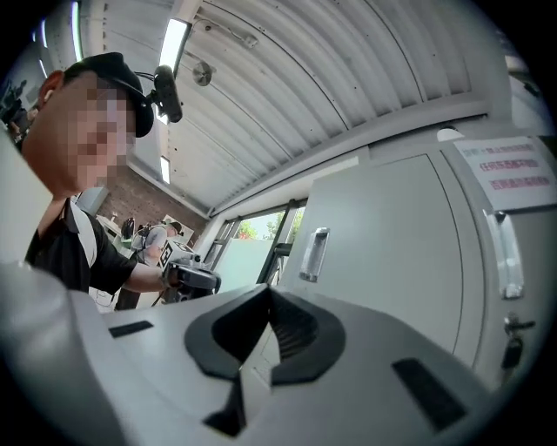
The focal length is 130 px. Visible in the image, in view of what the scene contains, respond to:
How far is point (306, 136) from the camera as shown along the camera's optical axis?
4.044 feet

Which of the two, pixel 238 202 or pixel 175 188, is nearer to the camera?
pixel 238 202

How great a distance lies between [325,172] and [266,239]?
1.196 meters

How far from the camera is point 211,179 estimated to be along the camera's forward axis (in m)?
2.572

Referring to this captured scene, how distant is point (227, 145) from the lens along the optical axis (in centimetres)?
167.1

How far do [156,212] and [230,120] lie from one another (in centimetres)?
364.7

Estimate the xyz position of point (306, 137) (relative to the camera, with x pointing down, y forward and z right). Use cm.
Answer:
(-92.2, 124.0, 36.3)

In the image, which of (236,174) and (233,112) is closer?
(233,112)

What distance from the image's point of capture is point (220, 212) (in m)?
3.547

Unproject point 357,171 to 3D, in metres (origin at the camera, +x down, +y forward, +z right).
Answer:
(-0.124, 0.270, 0.200)

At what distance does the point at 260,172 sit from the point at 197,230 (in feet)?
10.398

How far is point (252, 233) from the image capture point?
2.350 m

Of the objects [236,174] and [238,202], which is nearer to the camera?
[236,174]

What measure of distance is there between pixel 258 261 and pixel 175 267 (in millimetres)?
1533

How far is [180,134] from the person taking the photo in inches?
65.20

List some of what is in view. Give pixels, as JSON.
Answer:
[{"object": "notice", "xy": [513, 174]}, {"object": "locker door", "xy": [383, 235]}]

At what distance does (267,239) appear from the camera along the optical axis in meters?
1.910

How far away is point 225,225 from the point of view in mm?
3534
